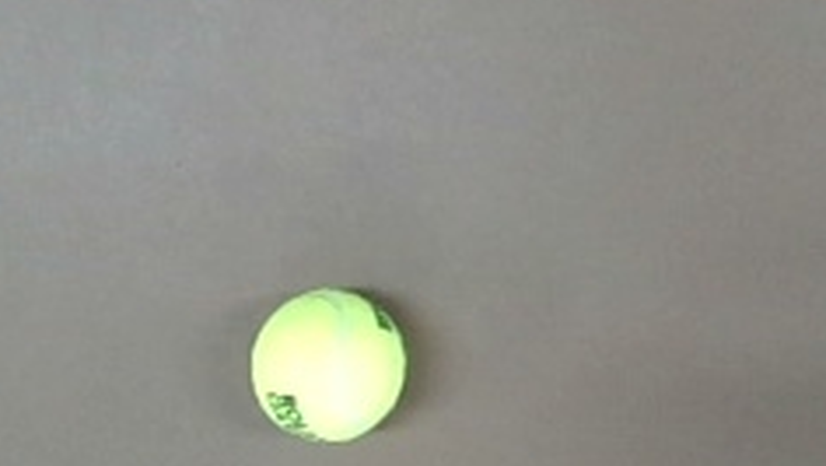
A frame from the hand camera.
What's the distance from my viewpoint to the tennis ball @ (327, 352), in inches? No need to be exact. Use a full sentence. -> In camera coordinates, the tennis ball @ (327, 352) has a depth of 23 in.
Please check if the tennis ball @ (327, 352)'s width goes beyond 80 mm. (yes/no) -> No
